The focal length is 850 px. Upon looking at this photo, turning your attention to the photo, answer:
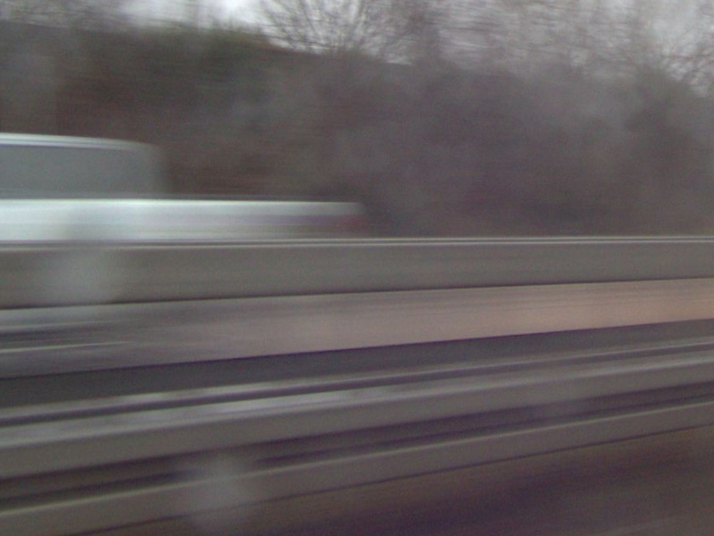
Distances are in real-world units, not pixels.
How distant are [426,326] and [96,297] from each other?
50.8 inches

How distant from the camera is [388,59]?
26068mm

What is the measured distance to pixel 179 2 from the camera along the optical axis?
21.4 metres

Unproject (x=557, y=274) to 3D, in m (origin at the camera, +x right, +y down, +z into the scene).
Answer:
(0.87, 0.03, 3.60)

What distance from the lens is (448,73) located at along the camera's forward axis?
88.0 feet

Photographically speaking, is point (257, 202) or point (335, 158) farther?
point (335, 158)

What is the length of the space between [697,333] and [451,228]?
5.77ft

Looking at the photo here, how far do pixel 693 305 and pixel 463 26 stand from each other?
20.1 meters

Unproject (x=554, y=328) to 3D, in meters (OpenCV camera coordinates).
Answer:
(1.05, 0.31, 4.46)

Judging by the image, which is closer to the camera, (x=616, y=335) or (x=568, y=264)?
(x=568, y=264)

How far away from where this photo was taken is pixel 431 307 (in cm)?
349

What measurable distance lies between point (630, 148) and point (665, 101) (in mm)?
1825

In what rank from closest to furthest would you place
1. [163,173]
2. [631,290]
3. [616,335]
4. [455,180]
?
[631,290] → [616,335] → [163,173] → [455,180]

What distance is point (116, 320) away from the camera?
291 centimetres

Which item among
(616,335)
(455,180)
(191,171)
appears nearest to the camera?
(616,335)

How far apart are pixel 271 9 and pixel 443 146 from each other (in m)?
6.29

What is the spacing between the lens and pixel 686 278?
4.02 m

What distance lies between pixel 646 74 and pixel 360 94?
13.2 metres

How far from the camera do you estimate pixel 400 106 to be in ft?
77.9

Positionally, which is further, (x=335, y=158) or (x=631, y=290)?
(x=335, y=158)

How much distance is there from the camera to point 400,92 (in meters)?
23.3

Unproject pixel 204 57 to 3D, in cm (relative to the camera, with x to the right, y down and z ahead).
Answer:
(-410, -555, 2381)

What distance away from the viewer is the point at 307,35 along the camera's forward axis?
874 inches
